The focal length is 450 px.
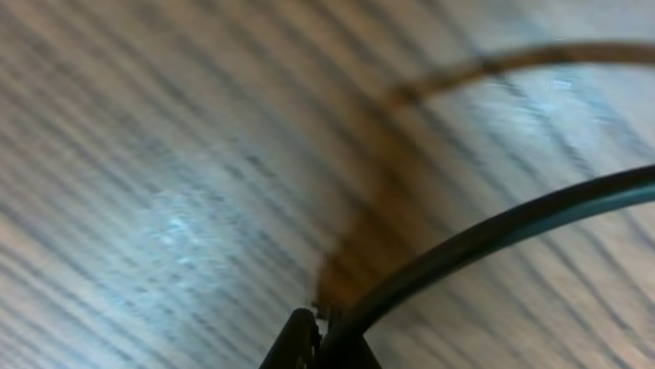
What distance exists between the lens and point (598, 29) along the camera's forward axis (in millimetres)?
76

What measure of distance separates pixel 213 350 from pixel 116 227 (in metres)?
0.038

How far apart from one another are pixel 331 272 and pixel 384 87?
4.1cm

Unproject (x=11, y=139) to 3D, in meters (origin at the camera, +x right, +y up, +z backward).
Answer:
(-0.067, 0.009, -0.095)

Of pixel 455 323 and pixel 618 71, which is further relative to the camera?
pixel 455 323

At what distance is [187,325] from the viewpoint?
0.109 meters

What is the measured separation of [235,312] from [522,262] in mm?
65

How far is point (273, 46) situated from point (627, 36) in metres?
0.062

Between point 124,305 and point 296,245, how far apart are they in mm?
46

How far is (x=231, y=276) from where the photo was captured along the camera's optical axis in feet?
0.335

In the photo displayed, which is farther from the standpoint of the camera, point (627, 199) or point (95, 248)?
point (95, 248)

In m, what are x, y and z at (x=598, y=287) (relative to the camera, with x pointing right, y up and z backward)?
(0.057, -0.022, -0.095)

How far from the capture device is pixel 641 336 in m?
0.098

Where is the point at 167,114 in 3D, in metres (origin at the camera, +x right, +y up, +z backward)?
(-0.032, 0.014, -0.089)

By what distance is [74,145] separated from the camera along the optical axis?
0.094 metres

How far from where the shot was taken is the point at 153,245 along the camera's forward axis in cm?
10.1

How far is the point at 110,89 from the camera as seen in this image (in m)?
0.089

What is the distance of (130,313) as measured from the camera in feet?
0.357

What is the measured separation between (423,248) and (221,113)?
0.049 meters

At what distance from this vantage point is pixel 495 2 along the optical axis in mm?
76

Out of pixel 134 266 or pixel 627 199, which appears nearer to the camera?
pixel 627 199
